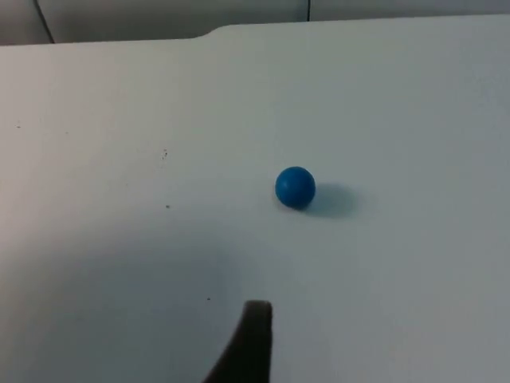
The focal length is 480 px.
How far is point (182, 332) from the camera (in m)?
0.444
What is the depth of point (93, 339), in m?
0.444
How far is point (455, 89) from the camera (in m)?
0.621
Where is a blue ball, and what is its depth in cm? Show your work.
Pixel: (295, 187)
Edge pixels: (295, 167), (295, 208)
Apparent size = 208 - 167 = 41 px
True size ≈ 4.3 cm
Distance from the camera = focal length * true size / apparent size = 480 * 4.3 / 41 = 50.3 cm
